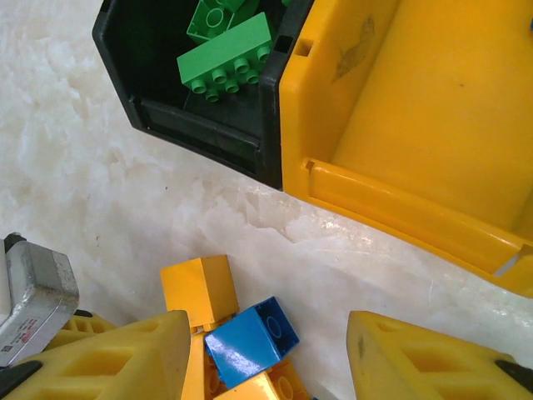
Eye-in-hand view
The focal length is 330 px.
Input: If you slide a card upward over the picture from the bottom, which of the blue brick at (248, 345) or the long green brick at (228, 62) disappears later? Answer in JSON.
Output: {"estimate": "the long green brick"}
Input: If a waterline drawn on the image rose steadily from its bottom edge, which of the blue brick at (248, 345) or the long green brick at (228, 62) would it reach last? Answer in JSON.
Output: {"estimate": "the long green brick"}
